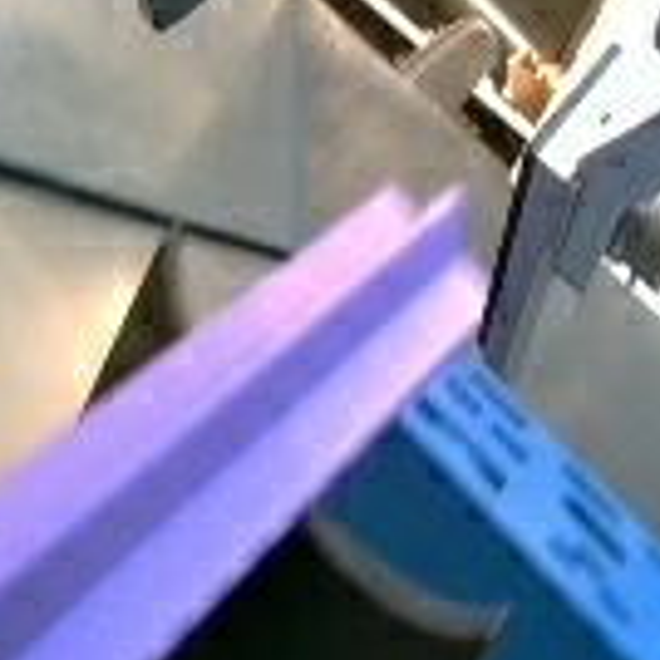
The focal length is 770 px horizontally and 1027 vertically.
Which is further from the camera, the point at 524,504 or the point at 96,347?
the point at 524,504

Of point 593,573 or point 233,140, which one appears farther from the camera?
point 233,140

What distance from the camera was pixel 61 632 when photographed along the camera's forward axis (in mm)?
140

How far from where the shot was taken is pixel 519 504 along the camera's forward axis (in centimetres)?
36.8

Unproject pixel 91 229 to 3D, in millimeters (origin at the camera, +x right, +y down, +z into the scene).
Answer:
(-130, -41, 411)

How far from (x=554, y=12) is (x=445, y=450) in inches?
91.65

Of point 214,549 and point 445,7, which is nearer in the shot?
point 214,549

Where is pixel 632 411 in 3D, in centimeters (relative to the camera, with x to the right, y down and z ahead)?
(22.3, 4.4, 57.7)

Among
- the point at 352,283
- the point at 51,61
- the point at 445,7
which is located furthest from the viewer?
the point at 445,7

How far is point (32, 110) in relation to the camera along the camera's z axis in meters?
0.393

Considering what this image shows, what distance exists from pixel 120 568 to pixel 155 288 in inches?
3.29

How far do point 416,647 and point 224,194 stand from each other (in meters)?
0.407

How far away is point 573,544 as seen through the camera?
38.5cm

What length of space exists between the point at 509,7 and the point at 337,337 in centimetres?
250.1

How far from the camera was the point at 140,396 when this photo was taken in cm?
17.1

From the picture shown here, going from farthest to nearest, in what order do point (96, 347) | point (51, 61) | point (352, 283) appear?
point (51, 61) > point (96, 347) > point (352, 283)

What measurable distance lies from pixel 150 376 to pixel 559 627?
22.0cm

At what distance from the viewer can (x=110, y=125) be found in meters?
0.449

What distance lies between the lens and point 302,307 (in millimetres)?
194

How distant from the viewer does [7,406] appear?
0.254m

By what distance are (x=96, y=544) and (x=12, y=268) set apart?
208 millimetres

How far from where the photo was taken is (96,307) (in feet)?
1.143

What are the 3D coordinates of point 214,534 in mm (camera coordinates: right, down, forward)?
(-24, 31, 159)
